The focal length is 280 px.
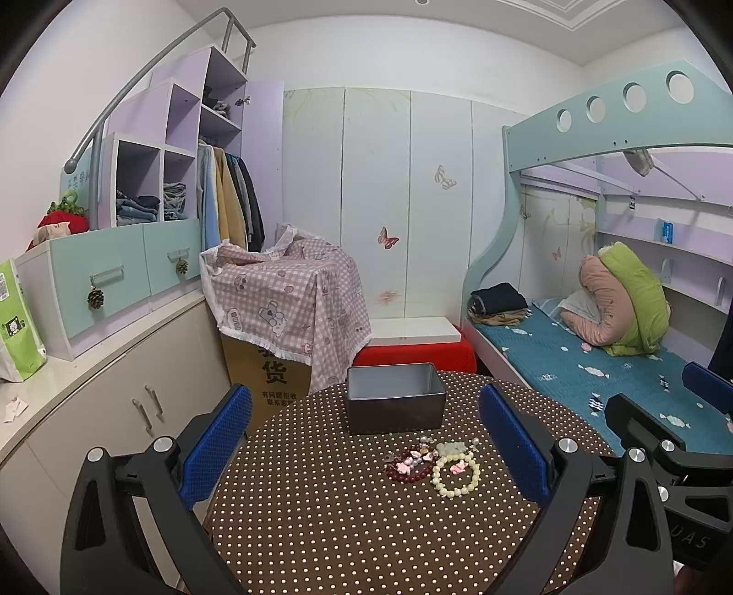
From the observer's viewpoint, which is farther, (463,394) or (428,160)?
(428,160)

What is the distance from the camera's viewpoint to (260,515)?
24.5 centimetres

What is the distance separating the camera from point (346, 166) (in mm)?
1527

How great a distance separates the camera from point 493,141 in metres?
1.472

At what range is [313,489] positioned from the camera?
0.963ft

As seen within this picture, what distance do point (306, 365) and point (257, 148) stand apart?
4.163ft

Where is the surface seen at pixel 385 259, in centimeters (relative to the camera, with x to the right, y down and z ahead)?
(10.7, -29.0, 170.6)

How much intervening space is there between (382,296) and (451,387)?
50.74 inches

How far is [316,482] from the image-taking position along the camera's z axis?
0.999ft

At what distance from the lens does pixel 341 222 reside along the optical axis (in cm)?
162.8

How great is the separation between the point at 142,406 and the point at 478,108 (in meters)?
2.214

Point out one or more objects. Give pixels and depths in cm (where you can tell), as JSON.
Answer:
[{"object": "dark red bead bracelet", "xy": [406, 469]}, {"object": "red stool", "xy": [413, 355], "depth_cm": 148.9}, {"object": "round polka-dot table", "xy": [320, 526], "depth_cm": 24.0}, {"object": "pink checked cloth", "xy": [283, 297], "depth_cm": 94.3}, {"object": "dark open metal box", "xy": [394, 404], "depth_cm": 38.1}, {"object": "cream bead bracelet", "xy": [456, 474]}]

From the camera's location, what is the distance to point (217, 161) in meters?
1.036

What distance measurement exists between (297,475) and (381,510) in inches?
4.70

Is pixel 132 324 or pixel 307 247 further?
pixel 307 247

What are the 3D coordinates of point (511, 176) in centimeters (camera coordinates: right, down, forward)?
(91.4, -83.5, 150.7)

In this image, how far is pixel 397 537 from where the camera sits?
0.227 metres

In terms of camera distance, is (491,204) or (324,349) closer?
(324,349)
